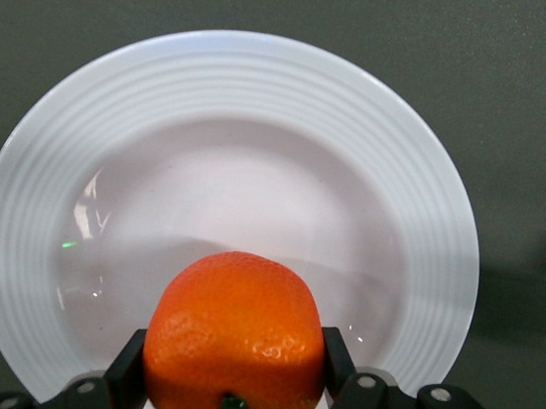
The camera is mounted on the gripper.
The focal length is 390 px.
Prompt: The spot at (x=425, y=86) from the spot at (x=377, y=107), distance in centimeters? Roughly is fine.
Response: approx 4 centimeters

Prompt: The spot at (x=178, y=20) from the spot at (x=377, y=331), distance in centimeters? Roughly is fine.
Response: approx 17 centimeters

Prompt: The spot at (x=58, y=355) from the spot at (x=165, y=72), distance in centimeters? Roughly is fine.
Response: approx 15 centimeters

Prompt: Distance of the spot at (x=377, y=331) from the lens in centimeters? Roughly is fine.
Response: Somewhere near 19 centimeters.

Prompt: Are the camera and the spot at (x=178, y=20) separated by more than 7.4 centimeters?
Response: yes

